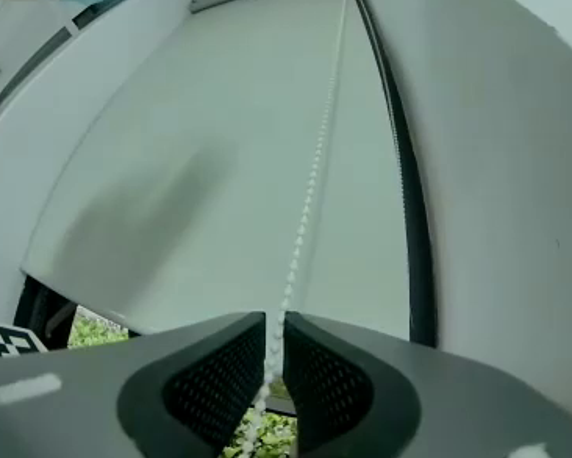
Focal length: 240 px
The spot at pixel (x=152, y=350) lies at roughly 66 mm from the camera.
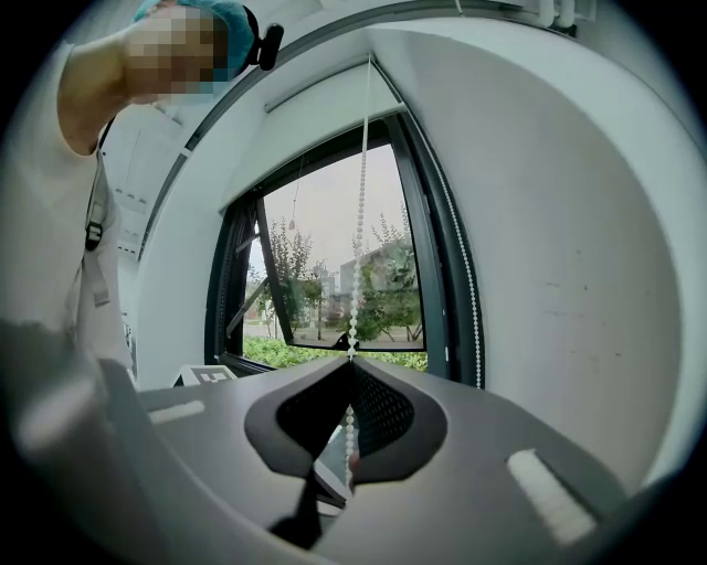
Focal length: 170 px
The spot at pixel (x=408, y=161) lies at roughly 337 mm from the camera.
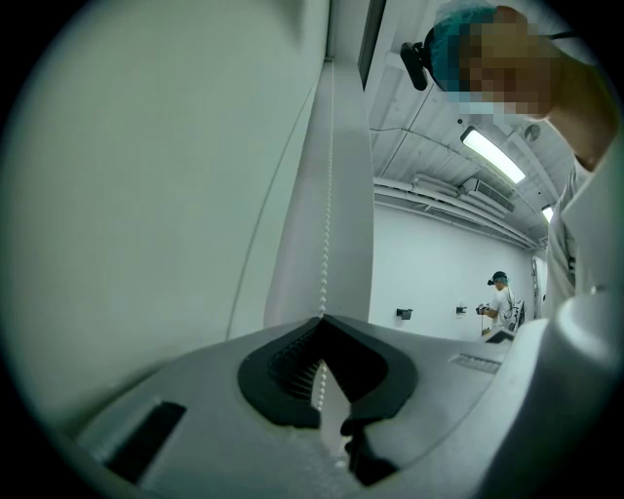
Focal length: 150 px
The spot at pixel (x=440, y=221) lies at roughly 2009 mm from the camera.
